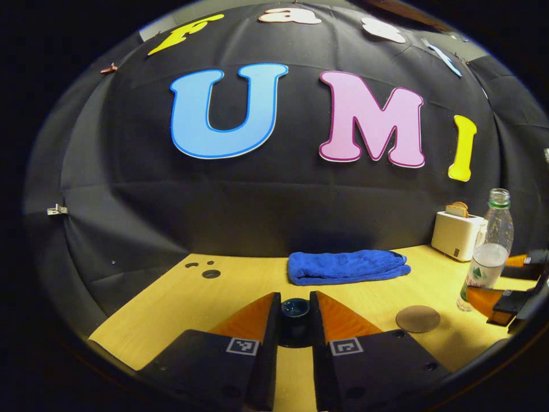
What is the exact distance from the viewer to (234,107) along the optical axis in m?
0.402

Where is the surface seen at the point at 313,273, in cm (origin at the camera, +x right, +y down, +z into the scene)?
(9.7, 19.8, 44.0)

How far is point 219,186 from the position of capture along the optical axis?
1.613 feet

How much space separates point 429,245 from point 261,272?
68.8 centimetres

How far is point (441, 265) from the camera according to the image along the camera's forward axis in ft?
1.249

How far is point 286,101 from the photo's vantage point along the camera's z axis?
40.6 cm

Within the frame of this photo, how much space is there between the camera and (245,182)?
0.485m

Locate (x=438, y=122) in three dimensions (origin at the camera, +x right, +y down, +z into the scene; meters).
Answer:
(0.540, -0.334, 0.371)

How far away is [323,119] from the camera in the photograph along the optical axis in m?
0.420

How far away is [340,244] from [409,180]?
326 millimetres

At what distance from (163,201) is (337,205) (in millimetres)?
529

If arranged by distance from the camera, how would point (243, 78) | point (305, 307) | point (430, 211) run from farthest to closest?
point (430, 211) > point (243, 78) > point (305, 307)

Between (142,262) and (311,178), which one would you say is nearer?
(311,178)

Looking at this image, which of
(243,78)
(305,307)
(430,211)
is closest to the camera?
(305,307)

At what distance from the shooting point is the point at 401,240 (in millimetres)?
546

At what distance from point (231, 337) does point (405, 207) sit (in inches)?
24.70

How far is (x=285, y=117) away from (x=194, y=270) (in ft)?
1.819

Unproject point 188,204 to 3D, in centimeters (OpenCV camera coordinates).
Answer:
(-25.9, -0.6, 51.5)

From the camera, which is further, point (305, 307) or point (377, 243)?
point (377, 243)

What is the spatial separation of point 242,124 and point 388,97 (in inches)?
16.83

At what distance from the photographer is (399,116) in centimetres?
39.1

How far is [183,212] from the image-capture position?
0.528m

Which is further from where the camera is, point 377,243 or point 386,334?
point 377,243
